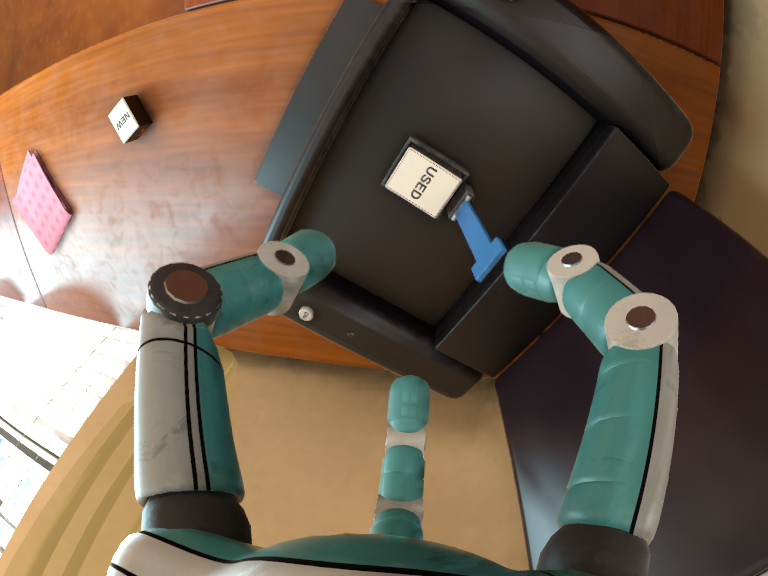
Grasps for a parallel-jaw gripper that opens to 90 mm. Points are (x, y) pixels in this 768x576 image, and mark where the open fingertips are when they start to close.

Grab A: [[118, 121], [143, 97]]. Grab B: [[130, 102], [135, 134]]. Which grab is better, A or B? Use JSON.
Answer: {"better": "A", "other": "too_narrow"}

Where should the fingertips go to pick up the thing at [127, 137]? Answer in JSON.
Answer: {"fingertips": [[123, 91], [146, 146]]}

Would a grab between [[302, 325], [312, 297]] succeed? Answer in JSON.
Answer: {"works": true}

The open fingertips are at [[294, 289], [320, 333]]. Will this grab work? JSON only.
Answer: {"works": false, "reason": "slips"}

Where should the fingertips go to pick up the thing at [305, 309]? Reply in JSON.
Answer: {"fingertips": [[288, 308], [326, 316]]}

